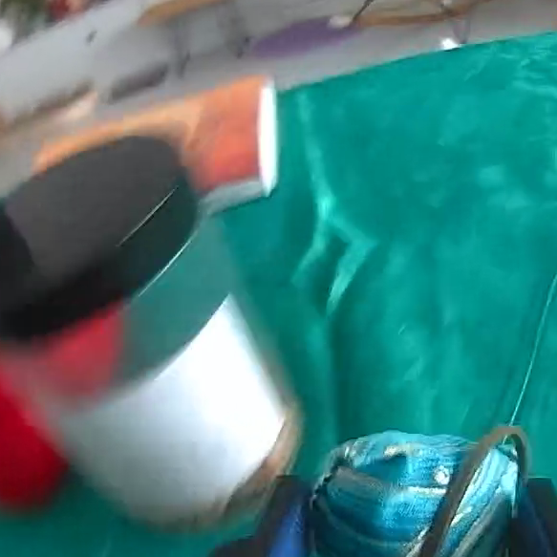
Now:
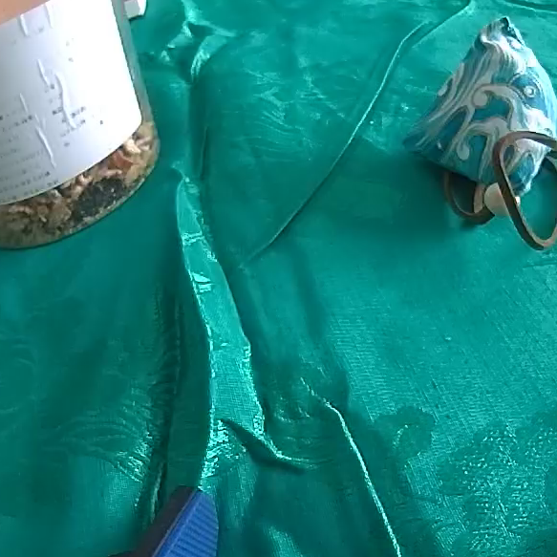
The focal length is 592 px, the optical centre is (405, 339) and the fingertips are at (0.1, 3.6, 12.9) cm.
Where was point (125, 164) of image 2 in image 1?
[270, 472]
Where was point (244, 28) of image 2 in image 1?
[382, 234]
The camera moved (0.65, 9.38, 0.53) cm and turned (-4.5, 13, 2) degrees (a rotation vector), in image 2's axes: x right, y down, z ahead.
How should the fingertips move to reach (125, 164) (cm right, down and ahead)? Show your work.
Same point in image 1: (270, 472)
Lens distortion: too large to triangulate
Estimated depth ~ 18.1 cm
Right of the camera ~ -9.7 cm
Down from the camera ~ -6.0 cm
From the fingertips = (right, down, depth) - fingertips = (-9.7, -6.0, 18.1) - (0.1, 3.6, 12.9) = (-9.8, -9.6, 5.2) cm
Is that point where the fingertips would close? no
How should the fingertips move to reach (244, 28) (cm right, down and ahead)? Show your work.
Same point in image 1: (382, 234)
Lens distortion: too large to triangulate
Estimated depth ~ 27.3 cm
Right of the camera ~ -8.5 cm
Down from the camera ~ -16.5 cm
From the fingertips = (right, down, depth) - fingertips = (-8.5, -16.5, 27.3) - (0.1, 3.6, 12.9) = (-8.6, -20.1, 14.4) cm
Is that point where the fingertips would close? no
